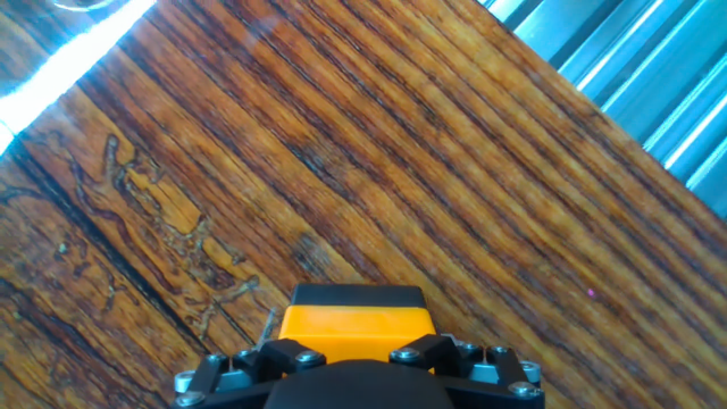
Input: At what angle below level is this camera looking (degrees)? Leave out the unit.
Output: 87
